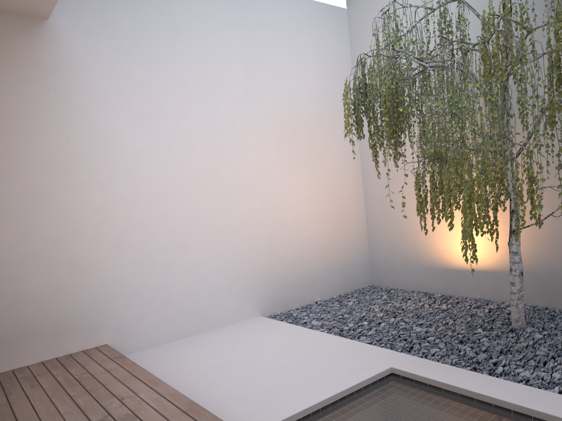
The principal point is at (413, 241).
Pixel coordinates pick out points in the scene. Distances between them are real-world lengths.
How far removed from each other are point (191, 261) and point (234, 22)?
2263 millimetres

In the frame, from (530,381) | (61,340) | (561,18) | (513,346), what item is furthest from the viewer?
(61,340)

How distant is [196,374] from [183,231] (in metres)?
1.44

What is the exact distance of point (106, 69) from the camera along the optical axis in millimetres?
3604

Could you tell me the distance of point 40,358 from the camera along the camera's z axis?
3.36m

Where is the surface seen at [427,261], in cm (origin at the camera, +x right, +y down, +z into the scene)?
(18, 21, 495)

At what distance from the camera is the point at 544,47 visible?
3.71 m

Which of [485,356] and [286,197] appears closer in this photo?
[485,356]

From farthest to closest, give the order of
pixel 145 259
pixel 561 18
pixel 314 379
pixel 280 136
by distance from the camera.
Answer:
pixel 280 136 → pixel 145 259 → pixel 314 379 → pixel 561 18

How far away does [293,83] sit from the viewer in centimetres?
479

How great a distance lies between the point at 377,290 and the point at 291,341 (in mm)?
1817

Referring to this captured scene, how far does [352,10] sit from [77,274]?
3781 mm

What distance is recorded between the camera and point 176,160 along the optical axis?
3.99 meters

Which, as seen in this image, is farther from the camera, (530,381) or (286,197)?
(286,197)

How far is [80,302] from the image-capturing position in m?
3.53

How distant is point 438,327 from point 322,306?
1631 millimetres

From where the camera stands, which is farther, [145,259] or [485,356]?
[145,259]

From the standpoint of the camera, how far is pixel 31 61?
129 inches

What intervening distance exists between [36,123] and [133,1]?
124 centimetres

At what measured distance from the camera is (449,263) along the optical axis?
4.74m

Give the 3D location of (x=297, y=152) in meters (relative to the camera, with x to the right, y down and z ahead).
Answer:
(-1.21, -0.94, 4.85)

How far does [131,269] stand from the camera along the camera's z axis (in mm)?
3769

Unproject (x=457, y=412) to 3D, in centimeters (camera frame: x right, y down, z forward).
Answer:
(26, 90, 242)
